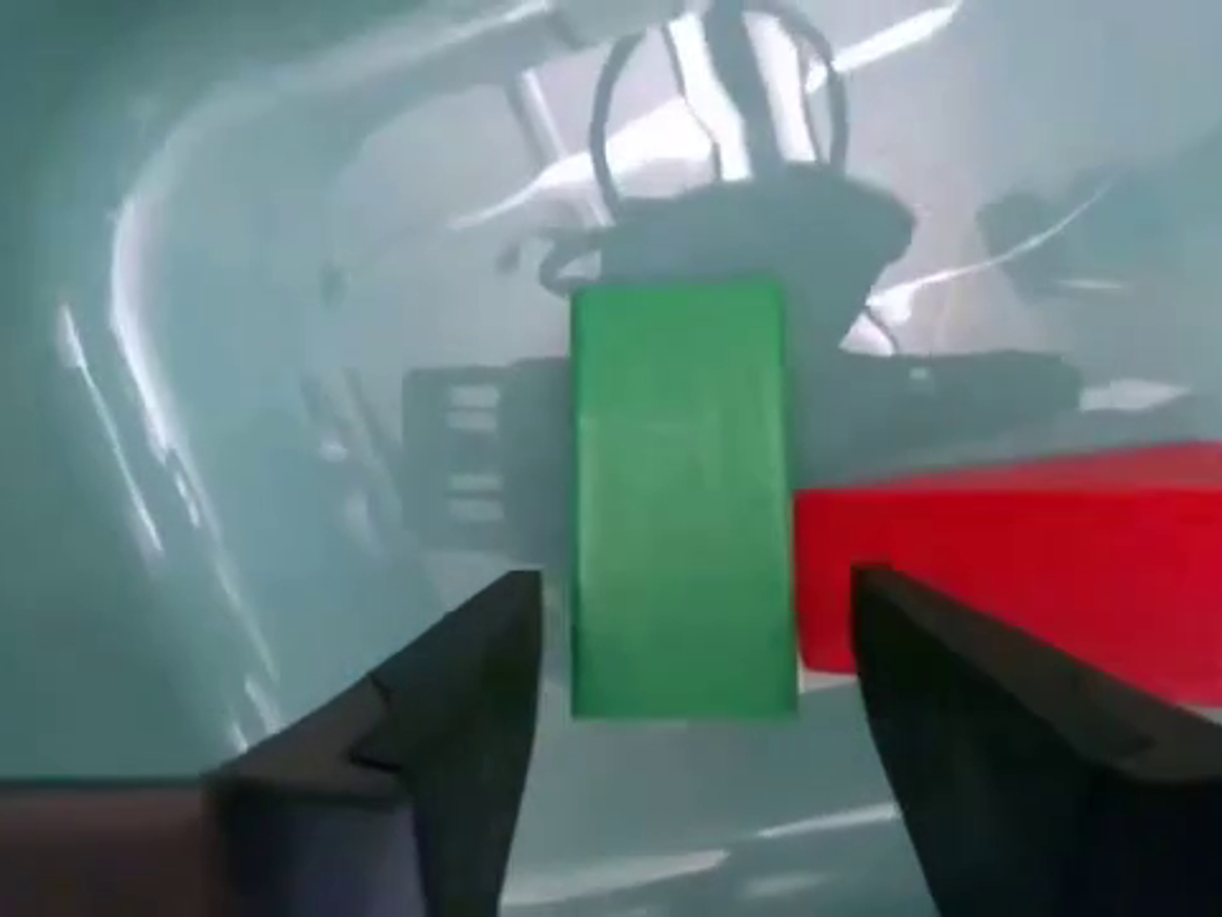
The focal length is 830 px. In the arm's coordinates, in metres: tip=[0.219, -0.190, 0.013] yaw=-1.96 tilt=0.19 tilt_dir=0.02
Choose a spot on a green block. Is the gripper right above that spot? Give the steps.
Green block: at (678, 497)
Spot straight below the gripper: (693, 603)
Offset right in the picture ≈ -0.002 m
Offset up in the picture ≈ 0.014 m
Picture right, in the arm's axes = (cos(yaw), sin(yaw)) = (cos(-1.96), sin(-1.96)) = (-0.379, -0.925)
Picture up, in the arm's axes = (-sin(yaw), cos(yaw)) = (0.925, -0.379)
Move = offset right × picture right + offset up × picture up = -0.002 × (-0.379, -0.925) + 0.014 × (0.925, -0.379) = (0.014, -0.003) m
Target = tip + move = (0.219, -0.190) + (0.014, -0.003) = (0.233, -0.193) m
Distance to move = √(0.014² + (-0.003)²) = 0.014 m
Lined up (within 0.02 m)? 0.014 < 0.02, so yes
